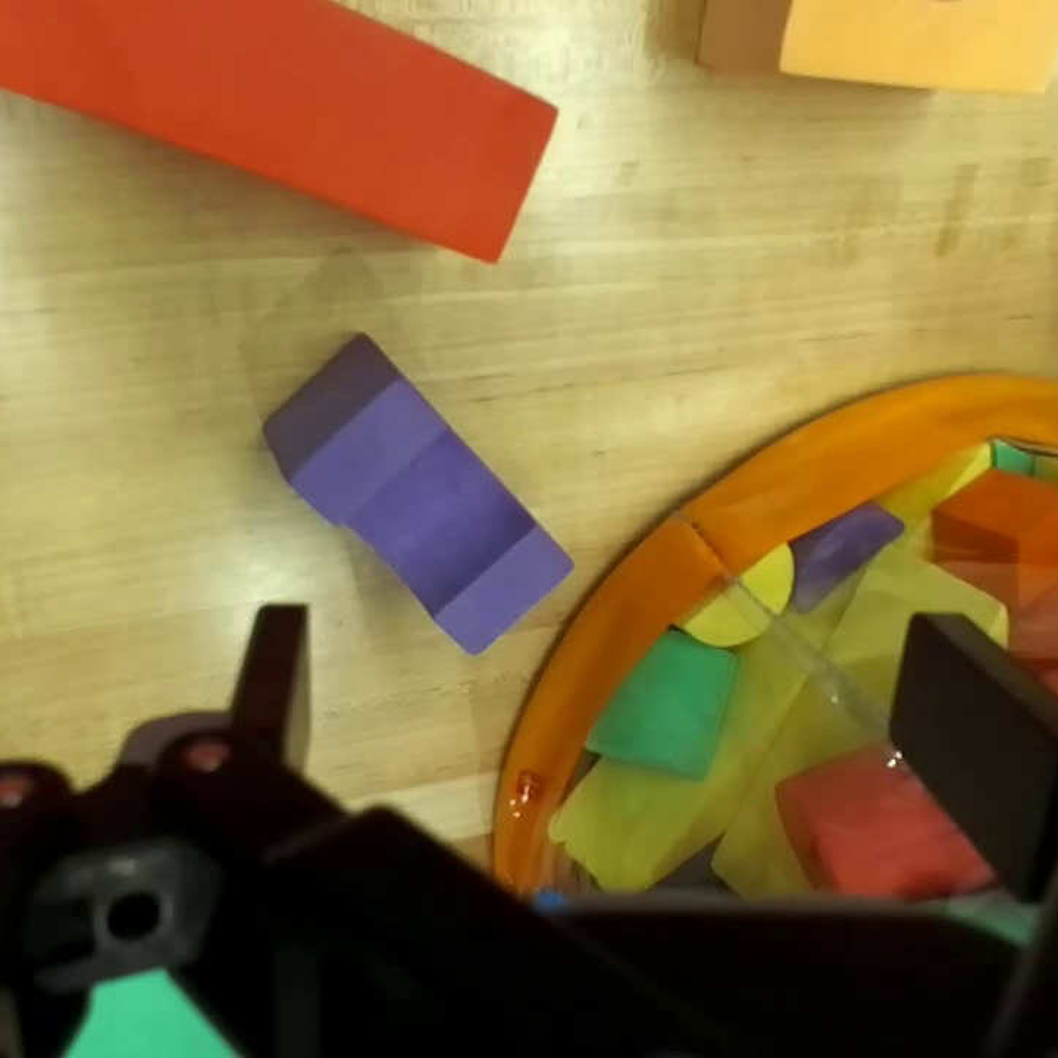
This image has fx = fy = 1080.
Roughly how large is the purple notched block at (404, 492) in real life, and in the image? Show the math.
Physical size ≈ 8.4 cm
Opposite edges: (305, 384), (518, 617)
Size in the image = √((518 - 305)² + (617 - 384)²) = 316 px
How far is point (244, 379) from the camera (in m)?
0.28
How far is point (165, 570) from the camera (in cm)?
30.0
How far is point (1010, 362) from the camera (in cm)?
35.1
